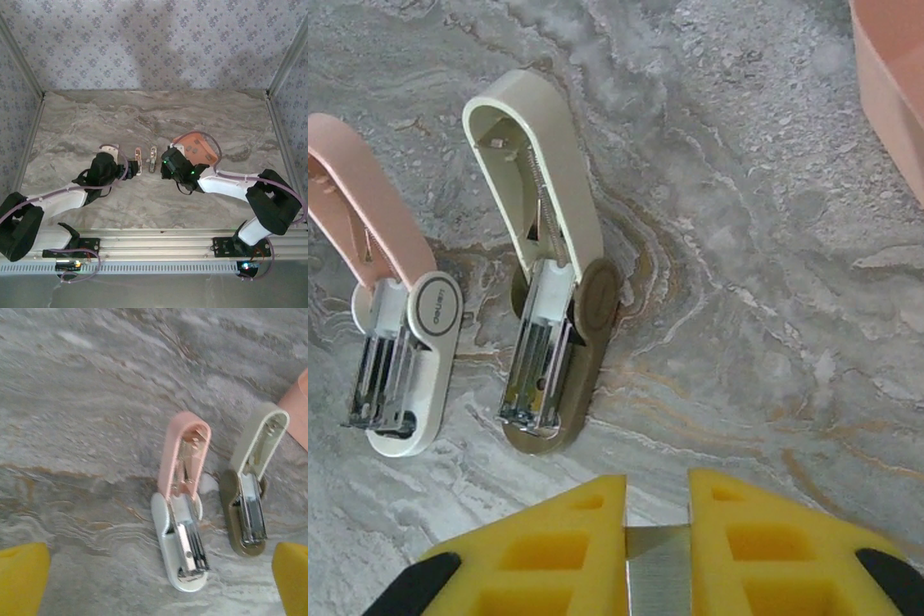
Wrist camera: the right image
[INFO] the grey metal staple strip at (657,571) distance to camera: 96mm
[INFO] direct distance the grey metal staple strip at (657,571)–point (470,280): 134mm
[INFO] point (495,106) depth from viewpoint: 116mm
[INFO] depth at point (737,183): 167mm
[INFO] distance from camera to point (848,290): 146mm
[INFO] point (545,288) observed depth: 159mm
